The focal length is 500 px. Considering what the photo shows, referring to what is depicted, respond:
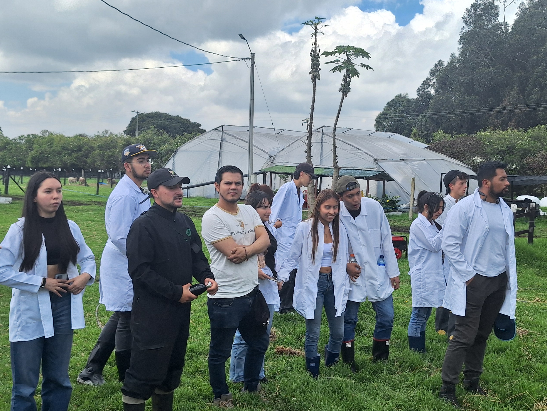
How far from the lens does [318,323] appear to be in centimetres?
428

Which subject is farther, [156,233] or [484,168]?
[484,168]

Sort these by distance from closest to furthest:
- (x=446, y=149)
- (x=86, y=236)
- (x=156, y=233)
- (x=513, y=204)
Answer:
(x=156, y=233), (x=86, y=236), (x=513, y=204), (x=446, y=149)

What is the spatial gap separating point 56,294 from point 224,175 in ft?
4.35

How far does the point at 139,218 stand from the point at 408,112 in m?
59.2

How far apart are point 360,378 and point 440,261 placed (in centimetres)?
154

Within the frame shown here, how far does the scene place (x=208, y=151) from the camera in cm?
3176

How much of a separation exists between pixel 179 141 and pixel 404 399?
4356cm

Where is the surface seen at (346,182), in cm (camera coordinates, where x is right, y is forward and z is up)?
(64, 442, 20)

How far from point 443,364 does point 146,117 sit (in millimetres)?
71131

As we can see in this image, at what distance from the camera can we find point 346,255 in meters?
4.24

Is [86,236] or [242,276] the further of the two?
[86,236]

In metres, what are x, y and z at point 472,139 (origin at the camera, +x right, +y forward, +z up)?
(13.68, 34.27, 4.51)

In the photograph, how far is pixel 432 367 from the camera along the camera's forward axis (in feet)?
15.3

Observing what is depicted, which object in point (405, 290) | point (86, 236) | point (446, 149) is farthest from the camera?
point (446, 149)

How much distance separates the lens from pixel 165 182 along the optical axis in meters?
3.17

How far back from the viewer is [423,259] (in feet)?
16.9

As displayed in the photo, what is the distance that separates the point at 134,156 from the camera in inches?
162

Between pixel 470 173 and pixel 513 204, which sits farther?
pixel 470 173

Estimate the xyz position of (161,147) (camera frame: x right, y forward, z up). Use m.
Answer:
(-9.94, 44.81, 5.18)

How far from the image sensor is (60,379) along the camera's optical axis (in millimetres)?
3113

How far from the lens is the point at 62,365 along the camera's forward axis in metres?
3.13

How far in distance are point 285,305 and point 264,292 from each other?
1063 millimetres
